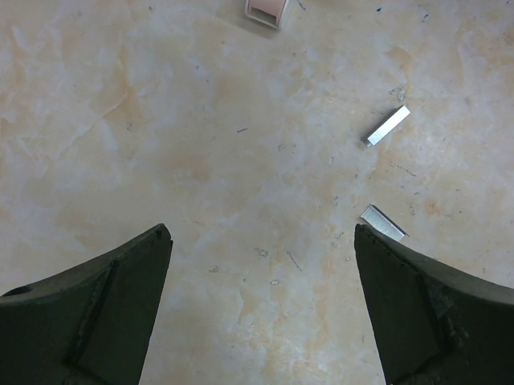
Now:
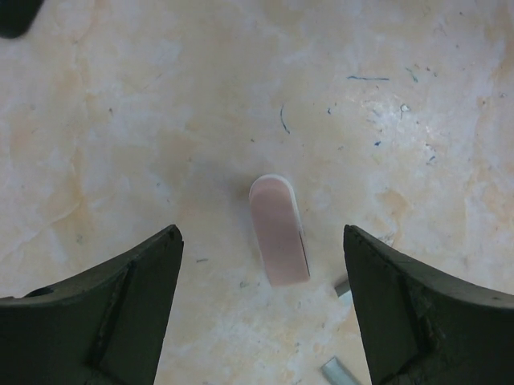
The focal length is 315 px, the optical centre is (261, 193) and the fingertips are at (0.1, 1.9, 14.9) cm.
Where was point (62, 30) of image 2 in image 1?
out of view
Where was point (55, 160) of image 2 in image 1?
[103, 57]
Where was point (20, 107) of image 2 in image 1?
[68, 14]
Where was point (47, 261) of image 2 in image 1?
[101, 151]
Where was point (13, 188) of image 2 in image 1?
[65, 88]
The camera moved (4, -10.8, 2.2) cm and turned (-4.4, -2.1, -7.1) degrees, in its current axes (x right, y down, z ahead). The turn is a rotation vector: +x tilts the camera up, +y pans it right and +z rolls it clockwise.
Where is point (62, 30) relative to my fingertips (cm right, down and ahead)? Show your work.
In image 1: out of view, so can't triangulate
Depth by eye ~ 19.0 cm
Right of the camera ~ -12.2 cm
Down from the camera ~ -10.0 cm
Offset = (right, down, depth) - fingertips = (-12.2, -10.0, 19.0) - (0.1, 1.9, 14.9) = (-12.3, -11.9, 4.1) cm
Would closing now pinch that exact spot? no
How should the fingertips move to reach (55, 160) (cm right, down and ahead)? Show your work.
In image 1: (103, 57)
Lens distortion: small
With the camera's turn undone = (103, 57) rotated by (4.4, 2.1, 7.1) degrees = (131, 11)
Shift in y = 11 - 160 = -149 px
Pixels from centre = 11 - 193 = -182 px
Depth = (focal length * move down - pixels from centre * move ahead) / shift = (315 * (-10.8) - (-182) * 2.2) / (-149) = (-3402 - (-400.4)) / (-149) = -3001.6 / (-149) = 20.1 cm
Right of the camera ~ -13.3 cm
Down from the camera ~ -2.1 cm
Offset = (right, down, depth) - fingertips = (-13.3, -2.1, 20.1) - (0.1, 1.9, 14.9) = (-13.4, -4.0, 5.2) cm
Would closing now pinch that exact spot? no
